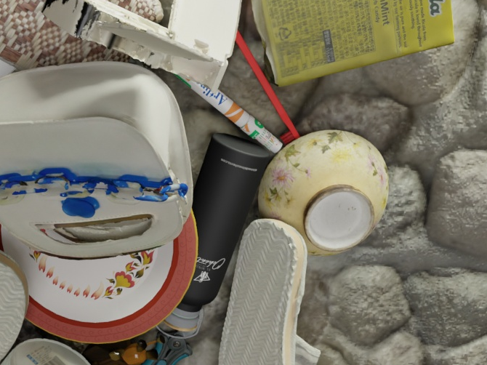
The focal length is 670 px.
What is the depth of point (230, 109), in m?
0.658
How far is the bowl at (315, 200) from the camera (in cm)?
68.7
